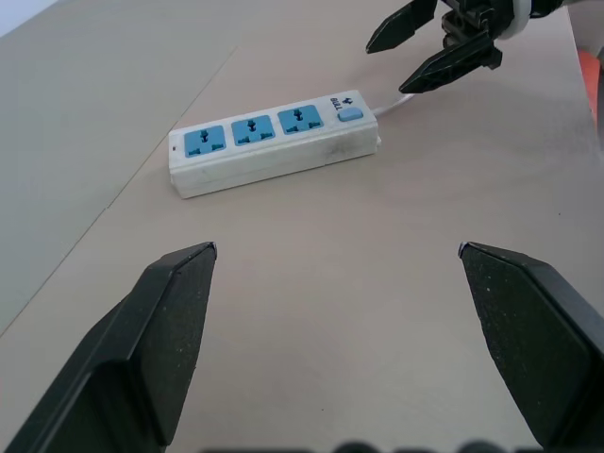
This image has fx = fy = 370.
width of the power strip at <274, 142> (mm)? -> approximately 58 millimeters
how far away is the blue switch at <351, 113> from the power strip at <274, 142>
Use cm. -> approximately 6.9 centimeters
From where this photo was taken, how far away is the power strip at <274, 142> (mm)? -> approximately 304 millimeters
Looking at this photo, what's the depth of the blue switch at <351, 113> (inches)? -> approximately 12.2 inches
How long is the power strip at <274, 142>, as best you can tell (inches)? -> approximately 6.9 inches
